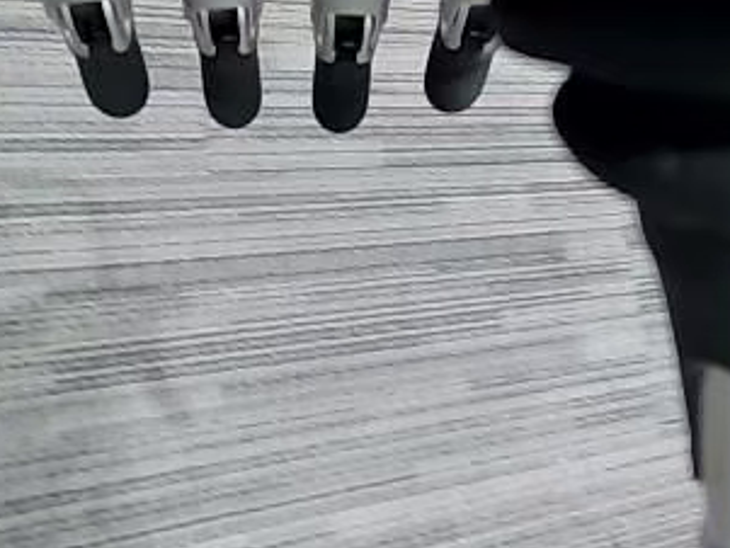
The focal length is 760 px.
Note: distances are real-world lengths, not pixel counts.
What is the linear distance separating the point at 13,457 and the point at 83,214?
19.3 centimetres

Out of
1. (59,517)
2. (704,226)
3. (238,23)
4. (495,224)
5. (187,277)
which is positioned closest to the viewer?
(704,226)

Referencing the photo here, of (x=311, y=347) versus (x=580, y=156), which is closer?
(x=580, y=156)

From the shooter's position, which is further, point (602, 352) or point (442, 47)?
point (602, 352)

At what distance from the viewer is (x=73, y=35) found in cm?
14.5

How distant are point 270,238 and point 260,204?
31 millimetres

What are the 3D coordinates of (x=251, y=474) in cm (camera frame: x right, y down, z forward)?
(-9.6, 16.7, 62.6)

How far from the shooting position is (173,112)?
636mm

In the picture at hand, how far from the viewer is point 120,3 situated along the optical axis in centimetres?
14.1

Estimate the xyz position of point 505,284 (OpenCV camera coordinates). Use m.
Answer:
(0.140, 0.011, 0.765)

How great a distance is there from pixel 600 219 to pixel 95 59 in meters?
0.744

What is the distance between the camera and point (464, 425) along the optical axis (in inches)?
28.44

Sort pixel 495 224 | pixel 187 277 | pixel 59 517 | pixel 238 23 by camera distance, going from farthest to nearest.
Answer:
pixel 495 224 → pixel 187 277 → pixel 59 517 → pixel 238 23

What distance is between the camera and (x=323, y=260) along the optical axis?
0.680m

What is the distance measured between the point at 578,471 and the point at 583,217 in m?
0.267

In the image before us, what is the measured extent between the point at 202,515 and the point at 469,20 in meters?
0.544

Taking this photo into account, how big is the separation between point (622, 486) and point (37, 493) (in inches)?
22.38

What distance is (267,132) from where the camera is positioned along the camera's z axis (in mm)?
674

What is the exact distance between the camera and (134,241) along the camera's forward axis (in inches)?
23.96

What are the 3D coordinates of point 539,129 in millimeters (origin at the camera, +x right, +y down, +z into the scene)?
(183, -153, 811)

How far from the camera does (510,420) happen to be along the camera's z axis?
0.746 metres

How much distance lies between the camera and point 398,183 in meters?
0.726

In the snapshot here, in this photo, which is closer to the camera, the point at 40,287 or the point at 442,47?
the point at 442,47
